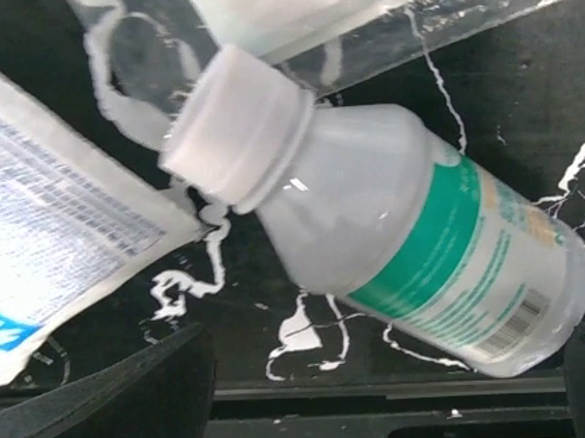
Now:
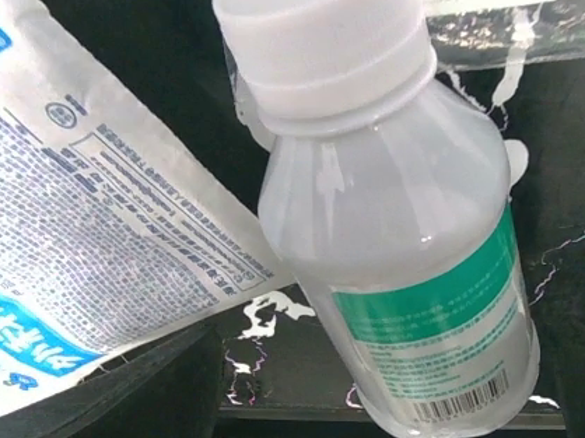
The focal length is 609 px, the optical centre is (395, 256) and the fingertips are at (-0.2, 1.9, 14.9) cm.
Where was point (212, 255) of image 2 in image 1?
[104, 218]
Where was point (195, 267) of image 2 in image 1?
[95, 233]
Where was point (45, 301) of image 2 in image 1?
out of view
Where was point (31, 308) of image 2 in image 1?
out of view
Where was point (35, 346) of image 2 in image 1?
out of view
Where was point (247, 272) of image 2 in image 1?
[140, 231]
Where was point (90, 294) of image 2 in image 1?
[13, 268]
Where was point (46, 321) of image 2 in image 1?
out of view
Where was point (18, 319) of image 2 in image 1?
out of view
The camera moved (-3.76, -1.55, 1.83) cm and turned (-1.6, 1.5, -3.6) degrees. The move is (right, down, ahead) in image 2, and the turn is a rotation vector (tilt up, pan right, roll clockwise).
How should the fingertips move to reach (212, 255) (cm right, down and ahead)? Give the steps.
Same point in image 1: (104, 218)
Lens distortion: small
Without the rotation = (104, 218) rotated by (1.6, -1.5, 3.6) degrees = (87, 181)
Parallax in x = 87 − 212 = -125 px
Pixels from centre = 87 − 395 = -308 px
Depth = (focal length × move right − pixels from centre × move ahead) / parallax = (609 × (-3.76) − (-308) × 1.83) / (-125) = (-2289.84 − (-563.64)) / (-125) = -1726.2 / (-125) = 13.8 cm
Right of the camera = (x − centre x) × depth / focal length = (212 − 395) × 13.8 / 609 = -4.1 cm
Down from the camera = (y − centre y) × depth / focal length = (255 − 256) × 13.8 / 609 = 0.0 cm
From the fingertips = (right, down, depth) − fingertips = (-4.1, 0.0, 13.8) − (-0.2, 1.9, 14.9) = (-3.9, -1.9, -1.1) cm
Between the fingers? no
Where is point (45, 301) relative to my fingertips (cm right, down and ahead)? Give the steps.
Same point in image 1: out of view, so can't triangulate
Estimated depth ≈ 13.6 cm
Right of the camera = (x − centre x) × depth / focal length = (45 − 395) × 13.6 / 609 = -7.8 cm
Down from the camera = (y − centre y) × depth / focal length = (301 − 256) × 13.6 / 609 = 1.0 cm
From the fingertips = (right, down, depth) − fingertips = (-7.8, 1.0, 13.6) − (-0.2, 1.9, 14.9) = (-7.6, -0.9, -1.3) cm
Between the fingers? no
